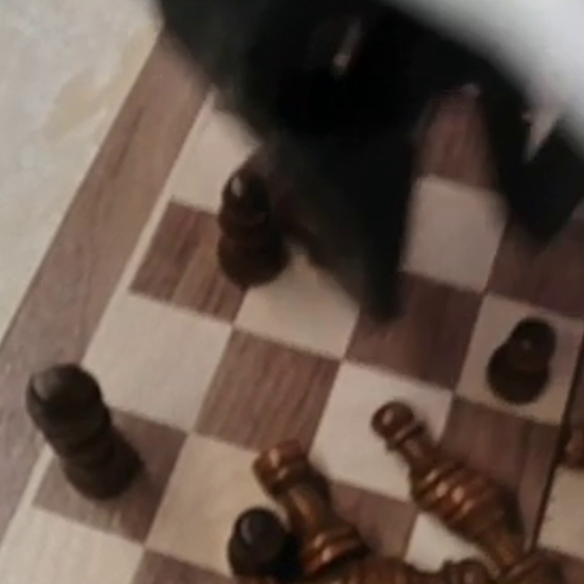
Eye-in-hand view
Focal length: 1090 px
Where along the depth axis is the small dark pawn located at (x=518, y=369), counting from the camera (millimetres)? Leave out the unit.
260
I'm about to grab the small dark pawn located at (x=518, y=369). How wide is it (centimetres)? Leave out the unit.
1.3
